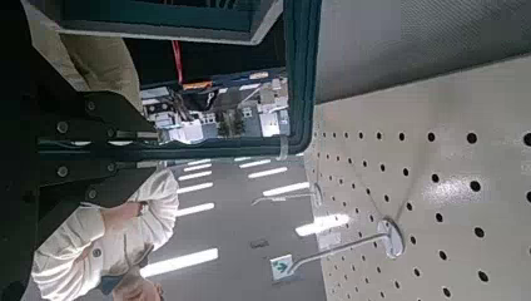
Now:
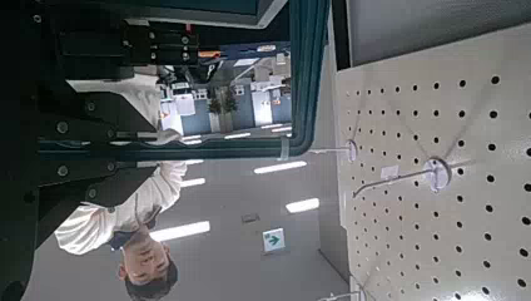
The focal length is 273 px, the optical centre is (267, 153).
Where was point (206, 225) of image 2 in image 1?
[214, 252]
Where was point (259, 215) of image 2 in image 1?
[268, 240]
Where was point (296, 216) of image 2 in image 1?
[306, 239]
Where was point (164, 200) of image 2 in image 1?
[156, 237]
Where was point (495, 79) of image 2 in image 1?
[431, 136]
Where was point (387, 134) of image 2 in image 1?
[344, 183]
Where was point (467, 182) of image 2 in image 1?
[421, 254]
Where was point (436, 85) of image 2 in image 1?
[378, 135]
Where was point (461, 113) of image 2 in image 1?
[405, 171]
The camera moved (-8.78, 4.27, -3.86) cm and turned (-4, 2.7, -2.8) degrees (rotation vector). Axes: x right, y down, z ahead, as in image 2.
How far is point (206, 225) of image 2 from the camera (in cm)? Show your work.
Same point in image 1: (214, 252)
Lens distortion: small
With the camera's turn undone = (214, 252) rotated by (4, -2.7, 2.8) degrees = (198, 229)
Parallax in x = 198 - 206 = -8 px, too small to triangulate
Estimated depth ≈ 331.0 cm
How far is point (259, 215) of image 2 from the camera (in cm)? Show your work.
Same point in image 1: (268, 240)
Lens distortion: small
With the camera's turn undone = (268, 240) rotated by (4, -2.7, 2.8) degrees = (252, 219)
Parallax in x = 252 - 259 = -7 px, too small to triangulate
Estimated depth ≈ 330.6 cm
